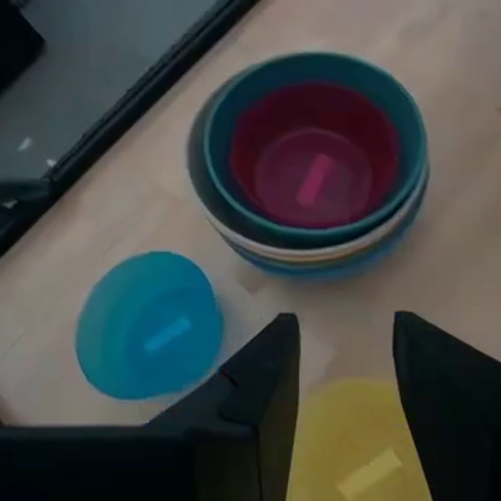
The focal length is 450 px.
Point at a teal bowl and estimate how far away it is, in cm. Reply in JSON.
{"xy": [297, 68], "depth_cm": 34.0}
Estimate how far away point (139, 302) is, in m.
0.39
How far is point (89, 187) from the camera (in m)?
0.48
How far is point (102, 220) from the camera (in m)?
0.46
